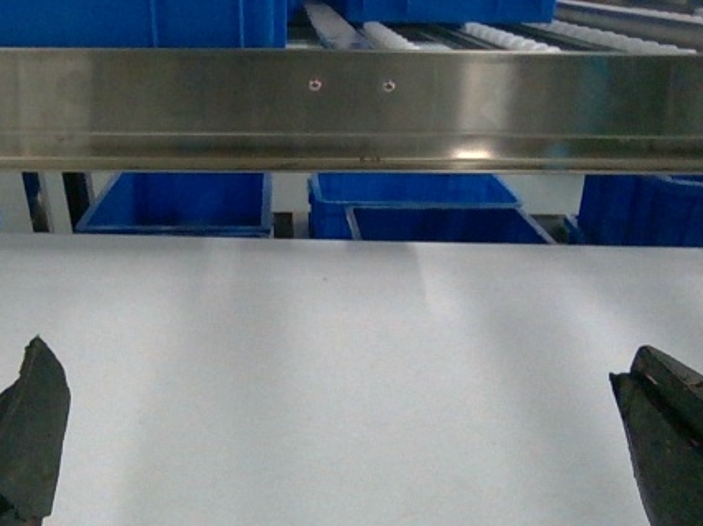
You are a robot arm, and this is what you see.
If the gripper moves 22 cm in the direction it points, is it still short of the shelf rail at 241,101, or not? Yes
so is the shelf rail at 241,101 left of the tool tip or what Yes
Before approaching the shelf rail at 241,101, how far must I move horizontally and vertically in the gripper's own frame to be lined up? Left by 4.4 cm, down by 10.7 cm
